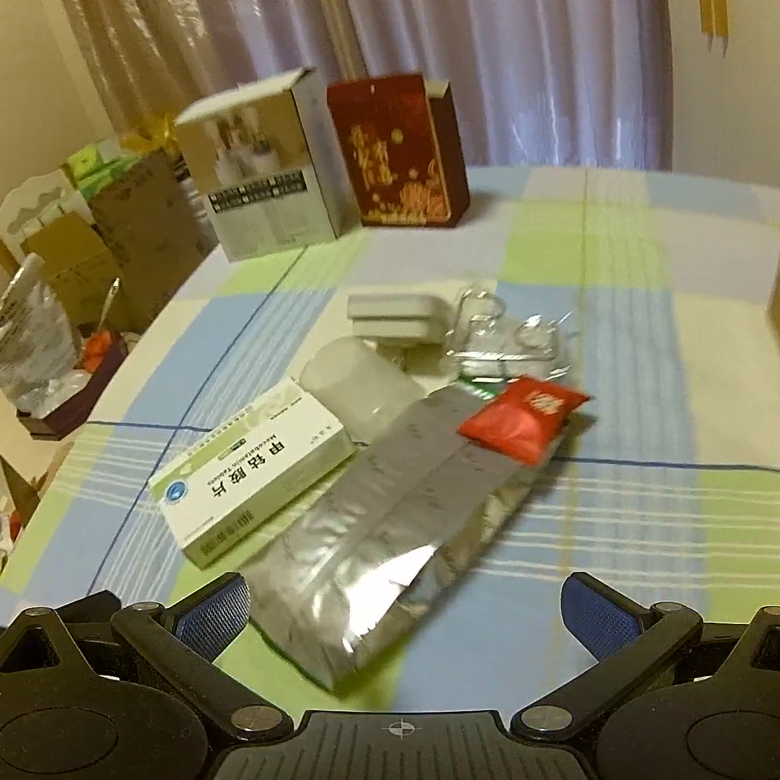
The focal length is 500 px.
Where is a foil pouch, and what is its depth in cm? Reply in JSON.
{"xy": [363, 565], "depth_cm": 20.9}
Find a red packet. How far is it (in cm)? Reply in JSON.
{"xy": [521, 422], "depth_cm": 24.5}
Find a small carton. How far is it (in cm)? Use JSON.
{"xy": [282, 443], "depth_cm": 28.4}
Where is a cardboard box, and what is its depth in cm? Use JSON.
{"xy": [260, 153], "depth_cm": 39.6}
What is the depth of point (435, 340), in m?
0.307
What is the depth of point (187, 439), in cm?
34.1
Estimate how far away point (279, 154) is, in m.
0.398
